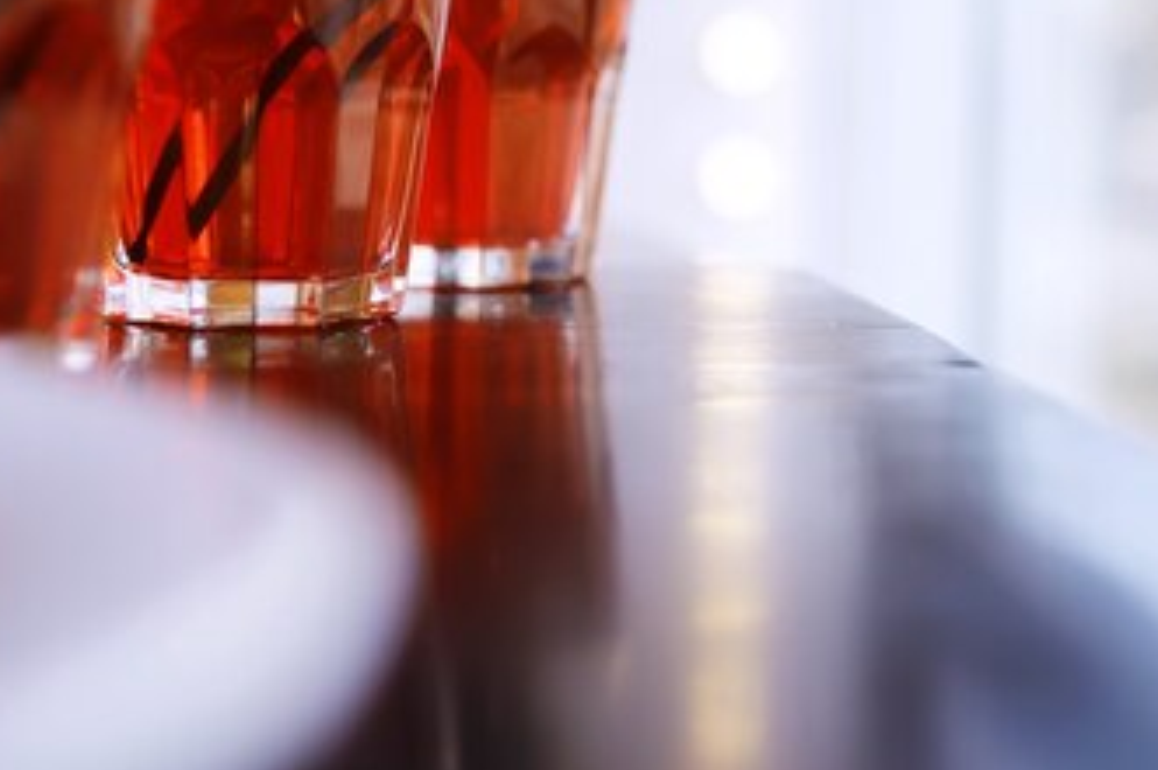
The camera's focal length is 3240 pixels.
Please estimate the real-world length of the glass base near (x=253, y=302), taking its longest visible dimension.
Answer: around 5.7 cm
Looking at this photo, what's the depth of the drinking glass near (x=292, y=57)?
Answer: The depth is 61.3 cm.
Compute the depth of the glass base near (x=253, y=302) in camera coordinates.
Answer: 61.2 cm.
